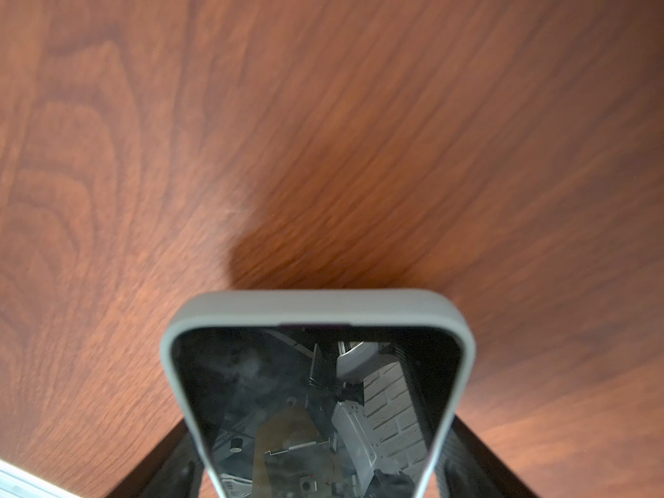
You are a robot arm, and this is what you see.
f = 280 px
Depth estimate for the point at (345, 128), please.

Close to 64 mm.

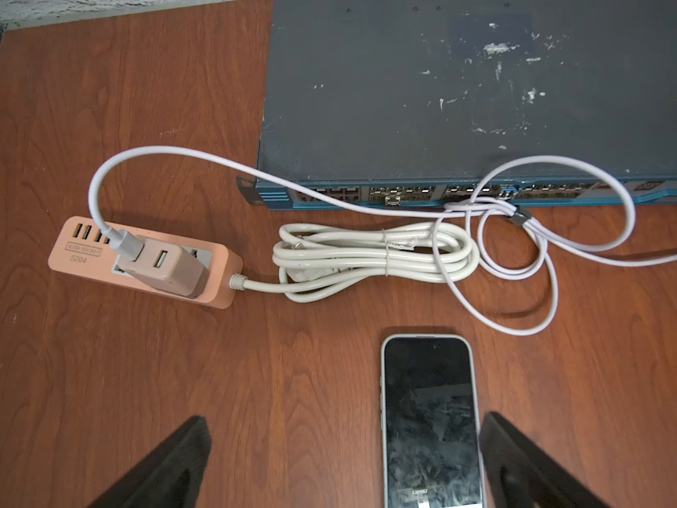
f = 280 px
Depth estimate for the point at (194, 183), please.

Close to 305 mm.

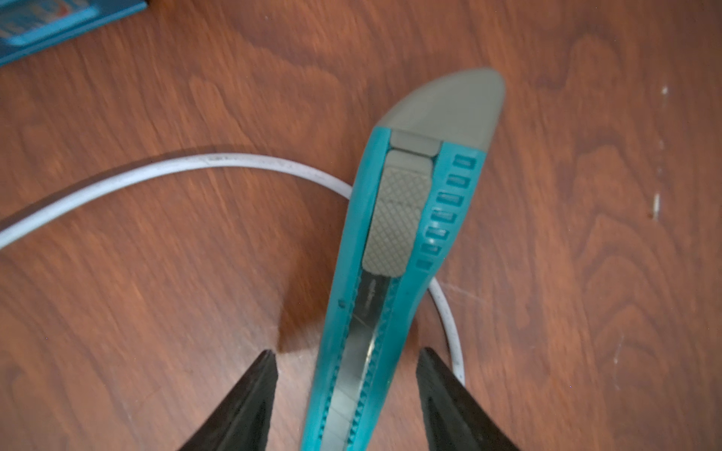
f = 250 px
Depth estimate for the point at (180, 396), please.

Close to 110 mm.

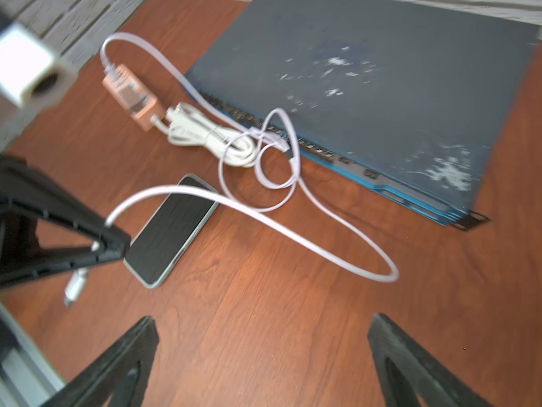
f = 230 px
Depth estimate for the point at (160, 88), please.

Close to 457 mm.

